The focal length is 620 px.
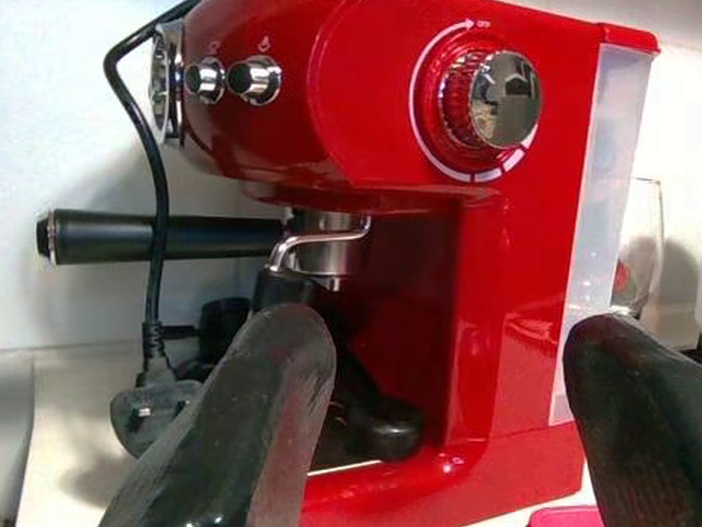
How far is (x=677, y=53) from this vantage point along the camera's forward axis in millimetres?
662

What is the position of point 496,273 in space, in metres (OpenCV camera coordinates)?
(0.076, 0.005, 0.314)

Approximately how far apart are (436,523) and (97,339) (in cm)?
29.8

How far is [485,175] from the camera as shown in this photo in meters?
0.296

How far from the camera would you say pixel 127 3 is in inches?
17.45

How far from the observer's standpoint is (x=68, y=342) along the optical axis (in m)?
0.474

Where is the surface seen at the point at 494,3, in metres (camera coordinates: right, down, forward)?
(0.068, -0.123, 0.281)

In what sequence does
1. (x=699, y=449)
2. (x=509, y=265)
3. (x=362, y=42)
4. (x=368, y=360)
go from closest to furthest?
(x=699, y=449) → (x=362, y=42) → (x=509, y=265) → (x=368, y=360)

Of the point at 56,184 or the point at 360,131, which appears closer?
the point at 360,131

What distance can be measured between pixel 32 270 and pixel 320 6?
0.316m

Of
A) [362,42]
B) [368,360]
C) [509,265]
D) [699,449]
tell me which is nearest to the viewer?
[699,449]

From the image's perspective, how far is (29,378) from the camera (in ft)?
1.535

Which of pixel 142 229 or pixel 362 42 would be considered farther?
pixel 142 229

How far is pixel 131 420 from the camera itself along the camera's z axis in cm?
30.6

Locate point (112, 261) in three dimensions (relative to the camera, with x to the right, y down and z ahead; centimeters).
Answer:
(-12.8, -0.1, 33.5)

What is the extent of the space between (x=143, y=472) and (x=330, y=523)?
26.2 centimetres

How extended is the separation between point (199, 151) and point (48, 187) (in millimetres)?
191

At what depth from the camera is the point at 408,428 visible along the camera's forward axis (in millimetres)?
337

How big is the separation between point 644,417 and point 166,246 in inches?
11.85

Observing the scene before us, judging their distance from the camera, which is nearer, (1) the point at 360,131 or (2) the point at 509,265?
(1) the point at 360,131

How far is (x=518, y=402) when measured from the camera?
1.112ft

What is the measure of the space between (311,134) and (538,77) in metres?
0.108

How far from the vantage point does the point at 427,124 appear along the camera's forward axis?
0.273 m
